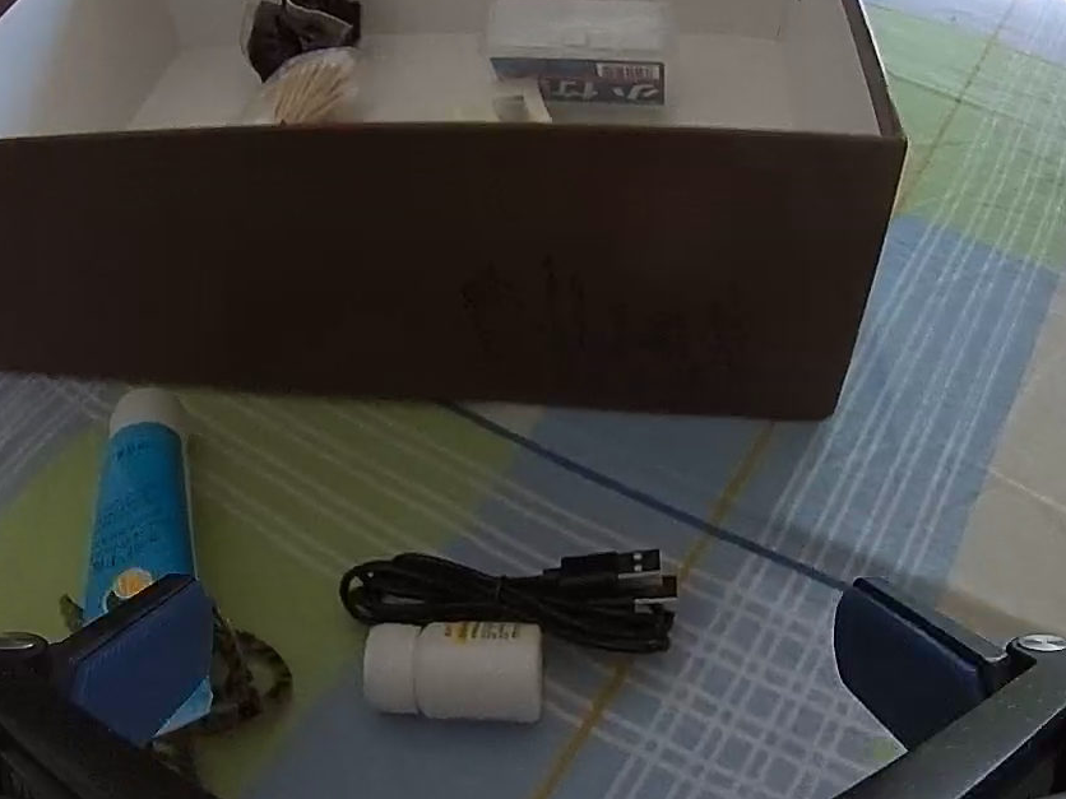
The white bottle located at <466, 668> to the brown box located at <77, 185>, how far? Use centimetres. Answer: That's roughly 18.6 centimetres.
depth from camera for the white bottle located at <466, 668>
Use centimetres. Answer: Close to 24.7 centimetres.
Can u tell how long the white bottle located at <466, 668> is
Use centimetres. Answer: It comes to about 4.8 centimetres.
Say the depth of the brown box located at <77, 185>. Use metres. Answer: 0.271 metres from the camera.
